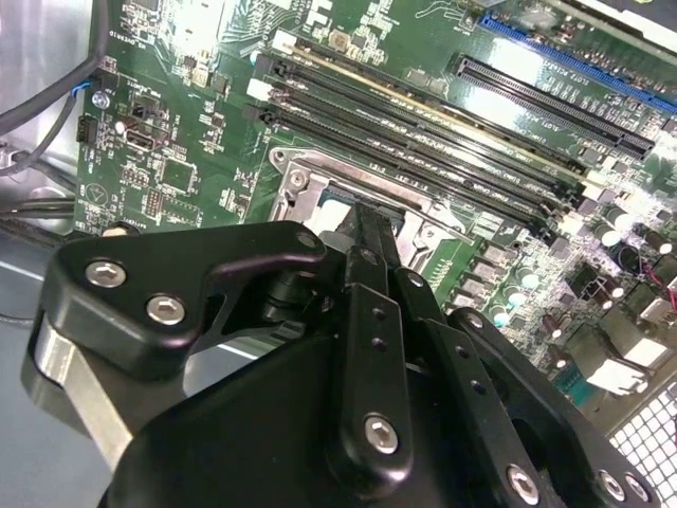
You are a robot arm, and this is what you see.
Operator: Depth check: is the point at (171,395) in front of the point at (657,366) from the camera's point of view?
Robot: Yes.
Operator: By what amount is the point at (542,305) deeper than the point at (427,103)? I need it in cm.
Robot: 4.4
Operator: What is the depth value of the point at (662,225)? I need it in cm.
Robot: 20.1
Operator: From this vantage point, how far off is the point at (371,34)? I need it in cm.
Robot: 17.5
